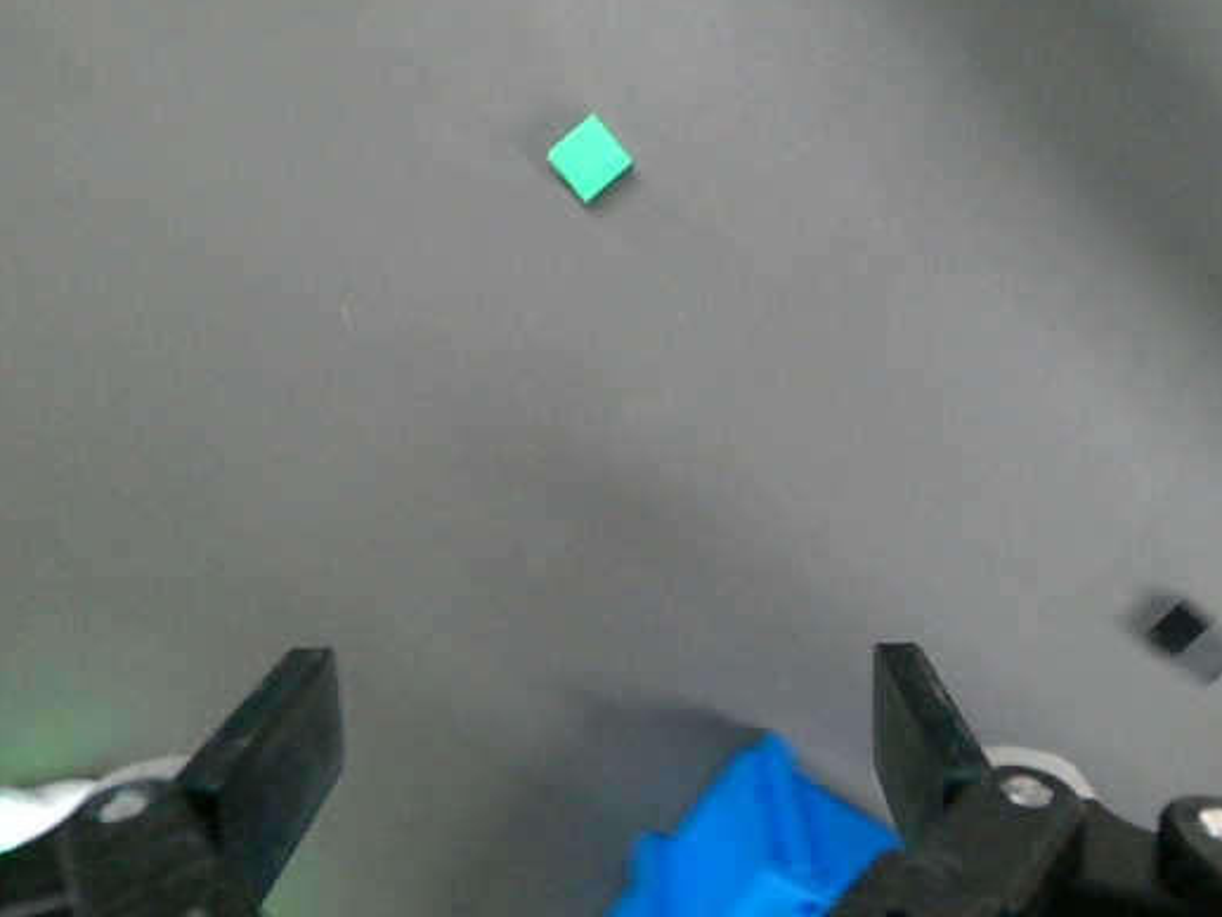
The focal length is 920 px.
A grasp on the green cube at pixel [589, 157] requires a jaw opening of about 4.2 centimetres.
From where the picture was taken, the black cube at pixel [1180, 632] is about 63.0 centimetres away.
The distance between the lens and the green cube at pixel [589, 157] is 53.9 centimetres.
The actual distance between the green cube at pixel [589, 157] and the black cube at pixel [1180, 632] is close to 51.4 centimetres.
